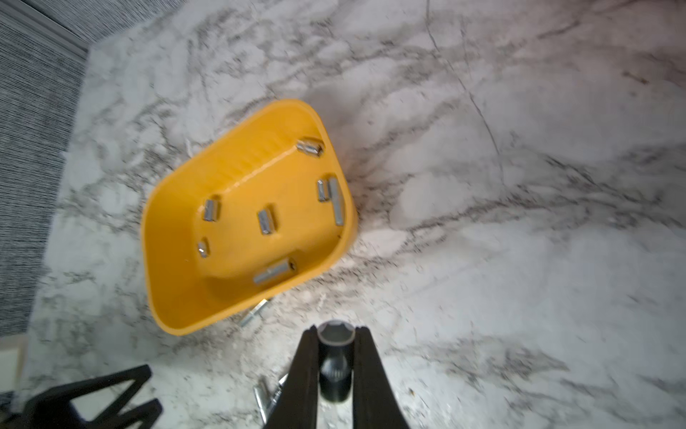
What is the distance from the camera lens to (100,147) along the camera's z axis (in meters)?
0.459

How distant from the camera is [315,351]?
0.080 m

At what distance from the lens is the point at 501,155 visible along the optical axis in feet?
0.714

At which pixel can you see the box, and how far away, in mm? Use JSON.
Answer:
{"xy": [164, 296], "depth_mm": 265}

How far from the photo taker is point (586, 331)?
0.180 meters

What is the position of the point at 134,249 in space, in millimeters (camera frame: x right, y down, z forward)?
(-315, 59, 376)

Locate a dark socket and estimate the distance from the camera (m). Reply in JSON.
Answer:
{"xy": [336, 356], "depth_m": 0.079}

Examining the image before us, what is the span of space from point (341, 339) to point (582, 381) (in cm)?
21.7

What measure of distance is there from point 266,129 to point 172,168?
0.703 ft

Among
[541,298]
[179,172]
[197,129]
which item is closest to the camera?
[541,298]

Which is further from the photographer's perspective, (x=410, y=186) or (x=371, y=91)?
(x=371, y=91)

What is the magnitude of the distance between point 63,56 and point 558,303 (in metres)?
0.913

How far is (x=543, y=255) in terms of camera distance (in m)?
0.196

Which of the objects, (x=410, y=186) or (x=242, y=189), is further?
(x=242, y=189)

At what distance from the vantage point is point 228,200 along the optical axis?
1.043ft

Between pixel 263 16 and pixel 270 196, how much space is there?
10.25 inches

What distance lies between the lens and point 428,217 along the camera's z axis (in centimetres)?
23.2

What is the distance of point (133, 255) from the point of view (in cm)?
37.5

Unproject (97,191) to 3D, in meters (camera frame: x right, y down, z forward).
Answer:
(-0.433, -0.029, 0.437)
